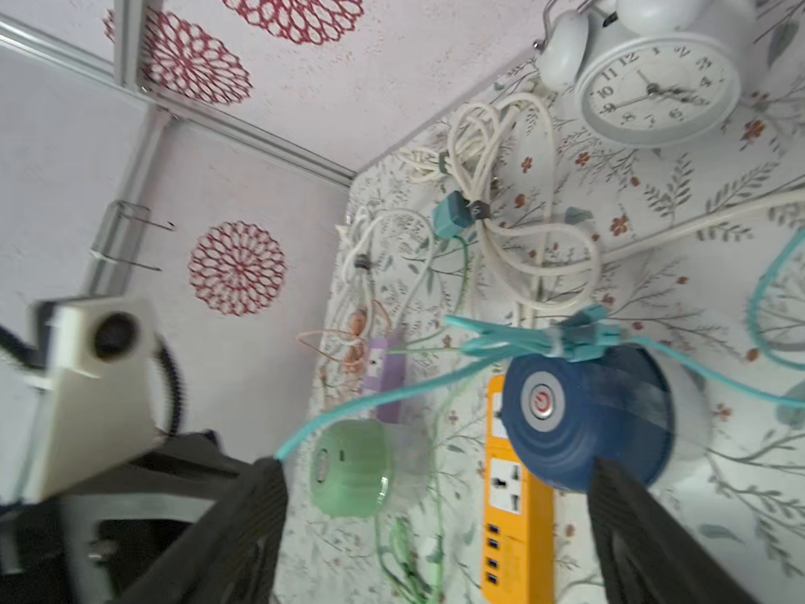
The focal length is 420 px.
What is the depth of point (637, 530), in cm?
7.6
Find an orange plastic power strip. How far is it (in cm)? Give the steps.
Location: (518, 501)
Edges: (484, 497), (552, 497)
Span in the image = 552 − 484 = 68 px
Actual span ≈ 5.5 cm
Distance from the camera = focal length × actual span / span in the image = 420 × 5.5 / 68 = 34.0 cm
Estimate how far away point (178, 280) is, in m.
0.74
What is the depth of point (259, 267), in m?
0.83
